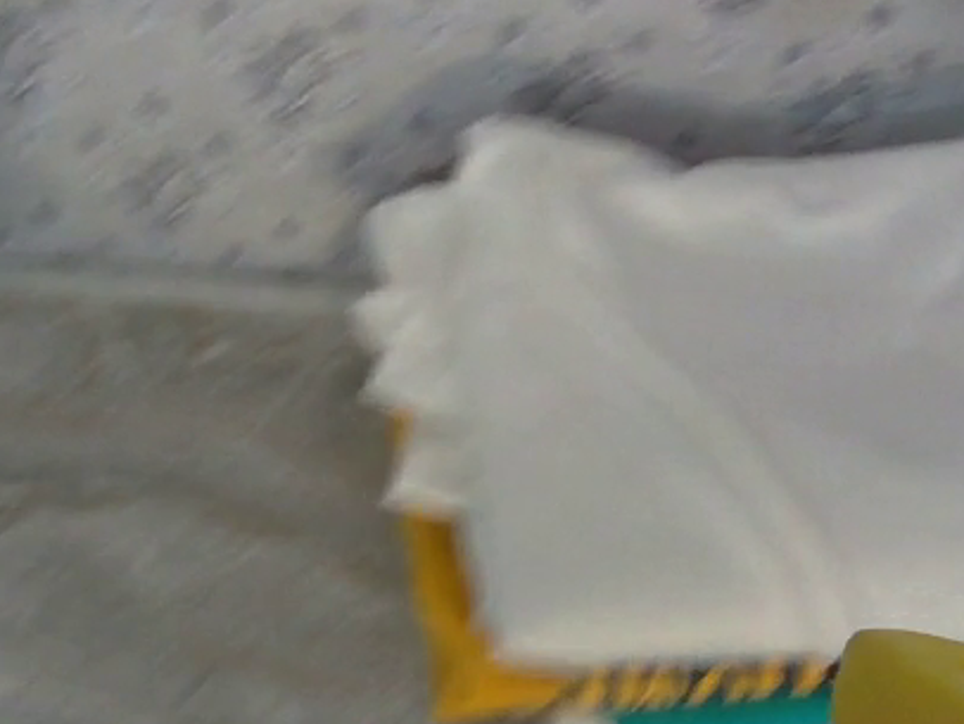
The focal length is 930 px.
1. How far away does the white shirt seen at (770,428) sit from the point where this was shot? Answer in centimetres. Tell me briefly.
It's 26.7 centimeters away.
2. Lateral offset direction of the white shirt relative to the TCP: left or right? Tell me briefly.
Looks like right.
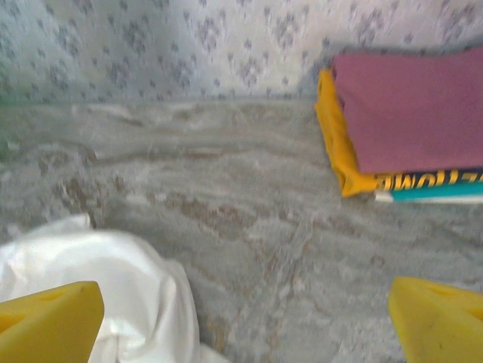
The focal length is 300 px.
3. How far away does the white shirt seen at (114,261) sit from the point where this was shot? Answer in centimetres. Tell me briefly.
It's 28.5 centimeters away.
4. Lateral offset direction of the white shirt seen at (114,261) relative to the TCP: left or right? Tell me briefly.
Looks like left.
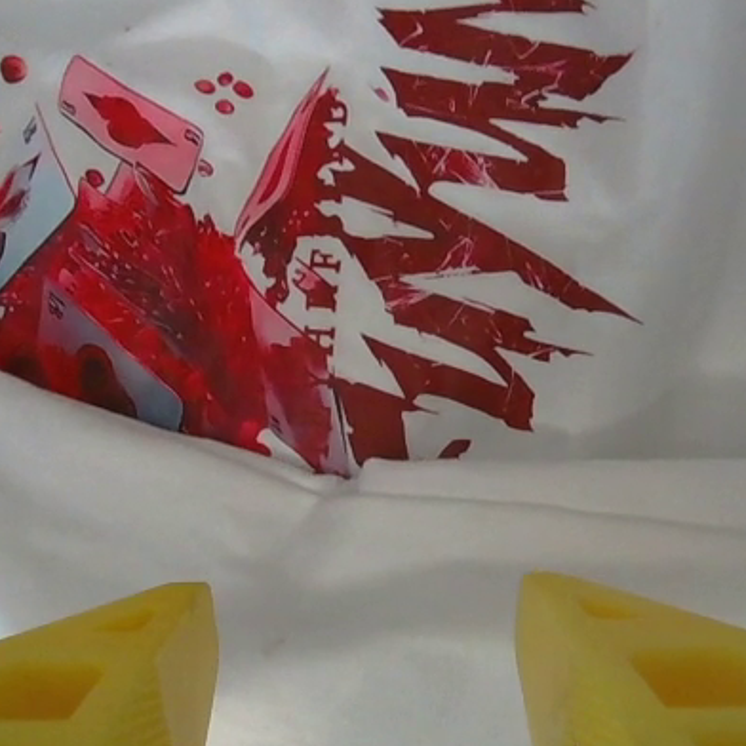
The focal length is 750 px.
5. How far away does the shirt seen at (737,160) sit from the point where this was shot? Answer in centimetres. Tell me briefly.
It's 14.6 centimeters away.
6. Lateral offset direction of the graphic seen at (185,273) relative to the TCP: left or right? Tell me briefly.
Looks like left.
